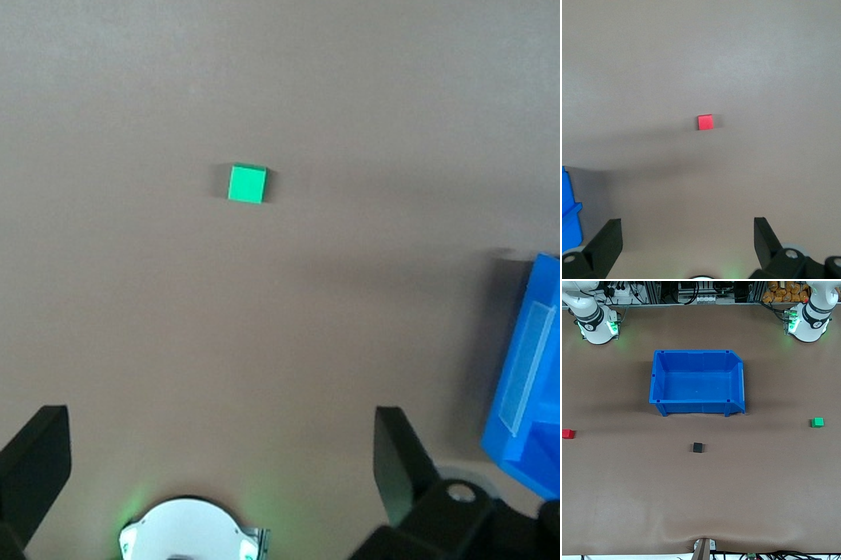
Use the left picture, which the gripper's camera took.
1. what's the side-to-side gap from the fingers to the green cube seen at (248, 185)
(in cm)
right 0.2 cm
2. Which direction, up or down in its own view, must the hand go to point right at the green cube seen at (248, 185)?
up
3. how far do the fingers have to go forward to get to the green cube seen at (248, 185)
(in cm)
around 37.1 cm
